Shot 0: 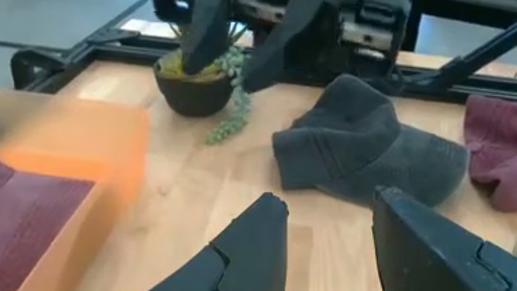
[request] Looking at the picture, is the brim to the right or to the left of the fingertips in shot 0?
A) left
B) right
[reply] B
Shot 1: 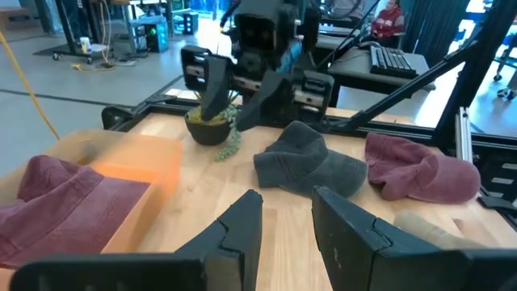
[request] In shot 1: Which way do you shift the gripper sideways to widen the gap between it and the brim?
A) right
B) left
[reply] B
